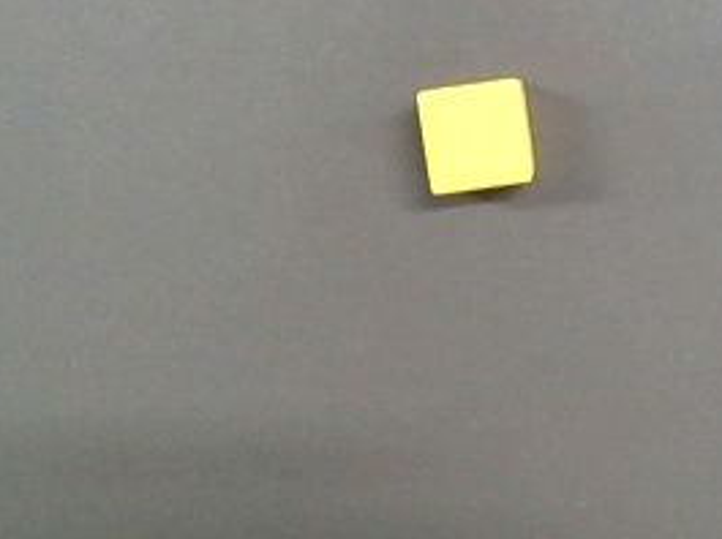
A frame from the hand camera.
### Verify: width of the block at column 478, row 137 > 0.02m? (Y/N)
Y

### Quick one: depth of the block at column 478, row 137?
0.503m

